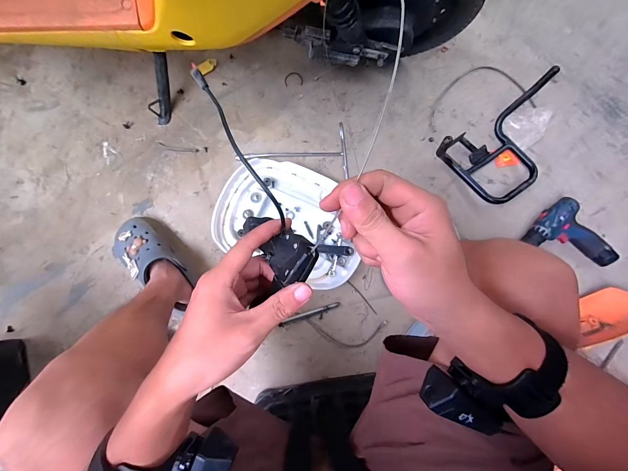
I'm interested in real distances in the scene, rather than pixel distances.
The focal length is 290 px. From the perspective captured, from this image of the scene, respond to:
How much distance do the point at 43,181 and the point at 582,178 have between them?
139.5cm

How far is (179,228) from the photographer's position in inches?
27.89

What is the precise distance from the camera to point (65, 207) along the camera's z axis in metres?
0.697

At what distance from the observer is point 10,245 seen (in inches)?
26.42

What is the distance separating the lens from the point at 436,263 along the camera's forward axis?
6.98 inches

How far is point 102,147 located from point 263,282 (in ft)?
2.332

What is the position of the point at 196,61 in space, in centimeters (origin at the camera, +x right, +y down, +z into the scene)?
(-31.9, -47.3, 78.6)

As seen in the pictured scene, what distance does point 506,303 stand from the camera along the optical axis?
26.0cm

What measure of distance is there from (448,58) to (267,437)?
99.5cm

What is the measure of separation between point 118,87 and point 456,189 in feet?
3.032

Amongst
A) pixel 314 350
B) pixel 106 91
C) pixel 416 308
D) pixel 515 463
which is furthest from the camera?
pixel 106 91

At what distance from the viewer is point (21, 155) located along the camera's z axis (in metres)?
0.714

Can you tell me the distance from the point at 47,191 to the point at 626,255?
4.863 feet

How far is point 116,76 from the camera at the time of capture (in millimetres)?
760

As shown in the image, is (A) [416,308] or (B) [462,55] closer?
(A) [416,308]

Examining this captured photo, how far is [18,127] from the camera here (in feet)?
2.372

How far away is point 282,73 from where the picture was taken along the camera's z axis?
789mm

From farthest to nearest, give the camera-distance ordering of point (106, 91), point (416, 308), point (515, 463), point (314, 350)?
1. point (106, 91)
2. point (314, 350)
3. point (515, 463)
4. point (416, 308)

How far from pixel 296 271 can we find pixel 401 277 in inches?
3.30

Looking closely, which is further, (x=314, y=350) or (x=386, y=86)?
(x=386, y=86)

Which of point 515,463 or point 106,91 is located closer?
point 515,463

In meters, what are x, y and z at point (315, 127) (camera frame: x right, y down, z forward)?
(0.004, -0.289, 0.771)

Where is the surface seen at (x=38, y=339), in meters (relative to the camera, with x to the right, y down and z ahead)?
(-0.620, 0.235, 0.651)
